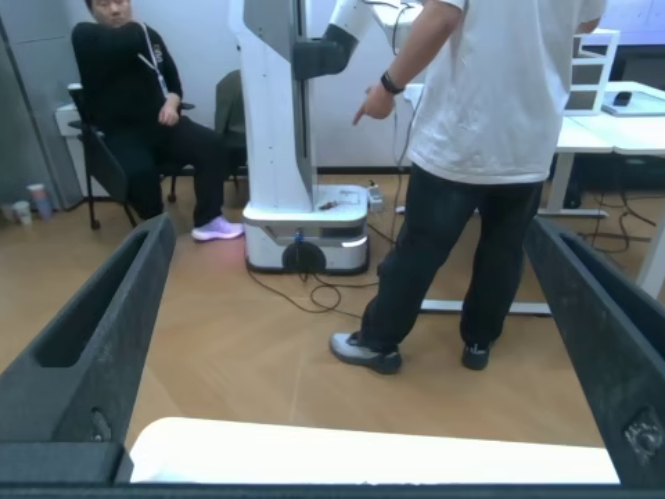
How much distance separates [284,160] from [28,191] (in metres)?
1.839

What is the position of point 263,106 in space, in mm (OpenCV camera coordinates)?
(-279, -580, 1796)

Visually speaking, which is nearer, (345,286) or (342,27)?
(342,27)

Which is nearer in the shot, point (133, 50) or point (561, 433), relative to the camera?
point (561, 433)

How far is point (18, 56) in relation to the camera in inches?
95.08

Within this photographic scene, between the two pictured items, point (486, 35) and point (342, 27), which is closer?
point (486, 35)

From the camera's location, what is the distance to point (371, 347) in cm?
152.2

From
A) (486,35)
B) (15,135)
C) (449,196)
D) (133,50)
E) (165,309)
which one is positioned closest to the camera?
(486,35)

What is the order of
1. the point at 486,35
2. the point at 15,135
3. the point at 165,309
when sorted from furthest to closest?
the point at 15,135, the point at 165,309, the point at 486,35

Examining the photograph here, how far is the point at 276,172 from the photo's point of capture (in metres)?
1.942

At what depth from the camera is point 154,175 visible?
2.118m

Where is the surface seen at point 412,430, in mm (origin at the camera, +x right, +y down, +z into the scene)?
(236, 540, 1344)

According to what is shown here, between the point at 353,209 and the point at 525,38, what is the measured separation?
44.79 inches

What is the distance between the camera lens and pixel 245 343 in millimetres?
1692

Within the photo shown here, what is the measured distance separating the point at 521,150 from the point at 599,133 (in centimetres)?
58.2

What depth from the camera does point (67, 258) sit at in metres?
2.293

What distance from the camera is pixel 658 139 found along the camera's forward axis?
1437mm

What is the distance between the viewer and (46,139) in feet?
8.684

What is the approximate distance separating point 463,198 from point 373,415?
713 millimetres

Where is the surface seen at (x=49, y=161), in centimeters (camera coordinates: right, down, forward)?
(-175.1, -54.3, 267.5)

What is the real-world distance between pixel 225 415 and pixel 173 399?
0.194 meters

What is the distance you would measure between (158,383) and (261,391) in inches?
14.33

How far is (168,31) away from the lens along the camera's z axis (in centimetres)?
294.9
